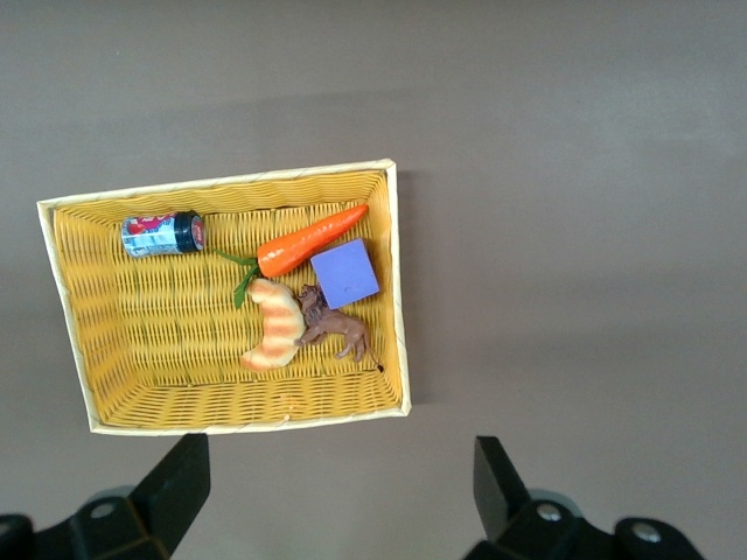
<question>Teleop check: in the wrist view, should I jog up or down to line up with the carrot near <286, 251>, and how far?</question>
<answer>5.3 centimeters up.</answer>
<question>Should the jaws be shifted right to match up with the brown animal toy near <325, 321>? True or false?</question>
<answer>False.</answer>
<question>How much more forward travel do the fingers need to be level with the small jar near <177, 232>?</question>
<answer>35.0 centimeters.</answer>
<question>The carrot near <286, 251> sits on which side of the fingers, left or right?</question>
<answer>Left.</answer>
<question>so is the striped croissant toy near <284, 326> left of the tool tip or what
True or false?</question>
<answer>True.</answer>
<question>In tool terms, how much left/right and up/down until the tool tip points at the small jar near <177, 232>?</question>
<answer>20.7 centimeters to the left; 7.5 centimeters up.</answer>
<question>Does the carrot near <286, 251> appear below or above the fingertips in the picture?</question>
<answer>Above.</answer>
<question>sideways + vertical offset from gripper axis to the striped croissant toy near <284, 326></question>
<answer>9.4 centimeters to the left; 3.5 centimeters down.</answer>
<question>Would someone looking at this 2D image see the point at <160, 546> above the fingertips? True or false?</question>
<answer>False.</answer>
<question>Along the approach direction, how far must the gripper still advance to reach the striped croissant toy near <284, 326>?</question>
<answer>36.8 centimeters.</answer>
